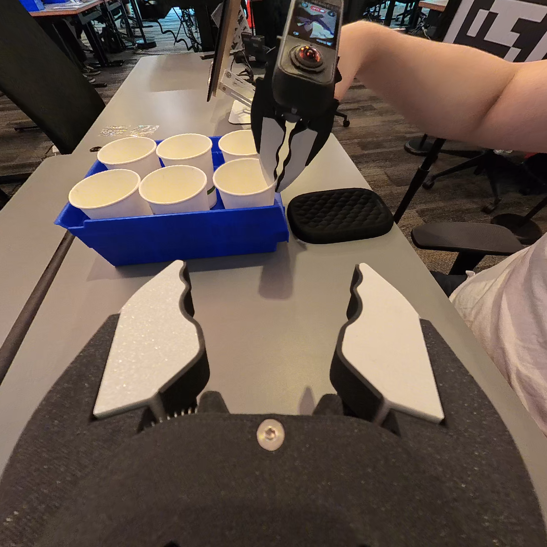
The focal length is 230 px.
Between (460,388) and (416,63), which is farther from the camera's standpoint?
(416,63)

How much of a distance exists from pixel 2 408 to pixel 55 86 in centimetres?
119.8

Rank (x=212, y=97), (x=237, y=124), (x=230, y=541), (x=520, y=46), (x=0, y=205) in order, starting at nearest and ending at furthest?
(x=230, y=541) → (x=520, y=46) → (x=237, y=124) → (x=212, y=97) → (x=0, y=205)

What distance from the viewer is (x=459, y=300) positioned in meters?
0.403

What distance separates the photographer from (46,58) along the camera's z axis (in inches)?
34.69

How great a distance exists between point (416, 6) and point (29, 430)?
5396 mm

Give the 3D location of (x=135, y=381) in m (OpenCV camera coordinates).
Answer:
(-0.038, 0.030, 0.063)

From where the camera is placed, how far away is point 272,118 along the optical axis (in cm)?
25.4

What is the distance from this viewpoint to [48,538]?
0.037 m

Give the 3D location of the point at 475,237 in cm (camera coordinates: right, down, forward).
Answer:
(47.7, -8.5, 54.2)

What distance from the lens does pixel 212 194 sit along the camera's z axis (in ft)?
1.381

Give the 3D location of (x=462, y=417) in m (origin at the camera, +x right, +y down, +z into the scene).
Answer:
(0.047, 0.036, 0.057)

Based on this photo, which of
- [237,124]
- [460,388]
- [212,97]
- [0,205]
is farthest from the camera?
[0,205]

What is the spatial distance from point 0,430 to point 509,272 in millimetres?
670

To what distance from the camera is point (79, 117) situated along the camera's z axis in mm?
947

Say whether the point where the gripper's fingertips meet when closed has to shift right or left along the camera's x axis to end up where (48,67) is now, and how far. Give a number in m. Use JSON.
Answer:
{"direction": "left", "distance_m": 0.860}

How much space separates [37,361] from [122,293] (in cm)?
11.9

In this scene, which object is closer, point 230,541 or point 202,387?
point 230,541

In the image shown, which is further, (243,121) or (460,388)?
(243,121)

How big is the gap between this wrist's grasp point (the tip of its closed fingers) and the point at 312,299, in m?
0.198

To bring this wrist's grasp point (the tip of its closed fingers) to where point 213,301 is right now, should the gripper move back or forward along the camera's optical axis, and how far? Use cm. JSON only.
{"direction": "forward", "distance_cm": 18.5}

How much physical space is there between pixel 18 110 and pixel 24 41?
9.699 feet

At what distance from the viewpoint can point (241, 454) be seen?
4.6 cm

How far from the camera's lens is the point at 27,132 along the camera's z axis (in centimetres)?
233.4

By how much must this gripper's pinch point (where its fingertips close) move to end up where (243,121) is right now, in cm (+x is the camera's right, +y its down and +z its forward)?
(-9.9, -50.1, 62.5)

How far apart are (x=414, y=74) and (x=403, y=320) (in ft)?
1.163

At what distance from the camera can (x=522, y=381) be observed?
0.283 meters
